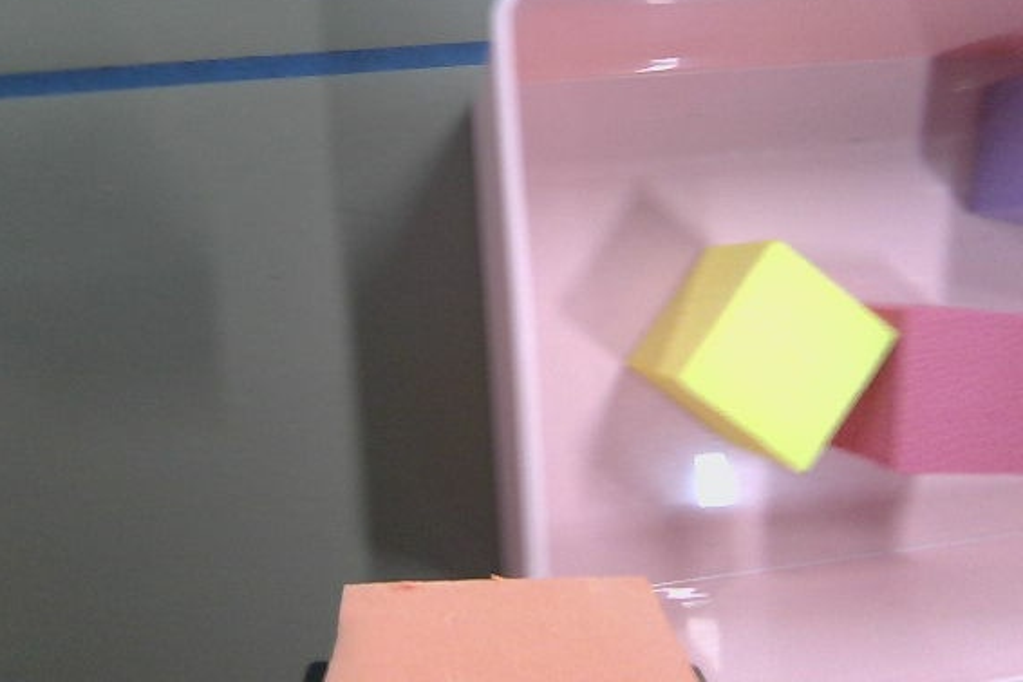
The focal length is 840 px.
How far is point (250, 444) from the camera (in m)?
0.34
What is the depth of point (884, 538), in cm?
37.7
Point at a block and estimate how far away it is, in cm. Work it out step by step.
Location: (763, 348)
Endpoints: (680, 287), (850, 408)
Span in the image = √((850 − 680)² + (408 − 287)²) = 209 px
True span ≈ 7.9 cm
Depth = focal length × true span / span in the image = 840 × 7.9 / 209 = 31.8 cm
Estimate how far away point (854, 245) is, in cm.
37.9
